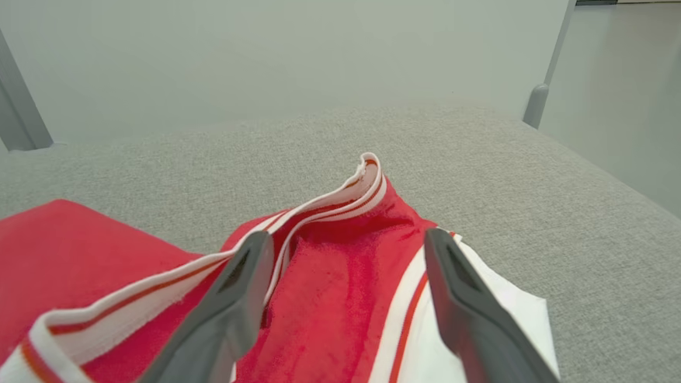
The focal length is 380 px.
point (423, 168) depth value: 30.5 centimeters
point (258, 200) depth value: 26.0 centimeters
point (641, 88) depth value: 220.4 centimeters
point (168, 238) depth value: 22.7 centimeters
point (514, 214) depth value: 26.0 centimeters
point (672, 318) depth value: 18.8 centimeters
